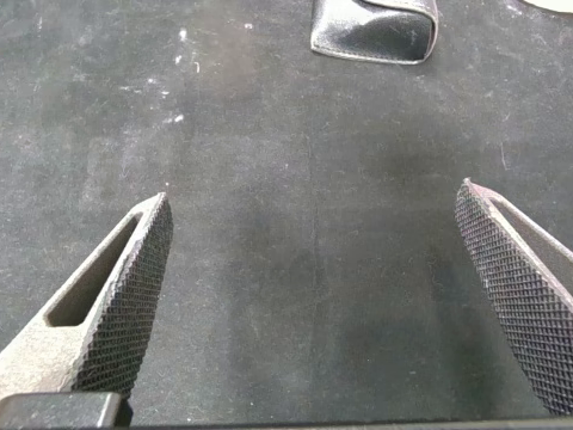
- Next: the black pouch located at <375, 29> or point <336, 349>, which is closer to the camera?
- Pretty sure it's point <336, 349>.
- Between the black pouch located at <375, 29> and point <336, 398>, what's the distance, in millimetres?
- It comes to 216 mm.
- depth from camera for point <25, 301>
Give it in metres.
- It's 0.189 m away.
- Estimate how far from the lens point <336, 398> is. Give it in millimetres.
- Point <336, 398> sits about 174 mm away.
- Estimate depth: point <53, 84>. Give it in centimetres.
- 23.1 cm, roughly.
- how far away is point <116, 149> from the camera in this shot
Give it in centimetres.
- About 21.6 cm from the camera.
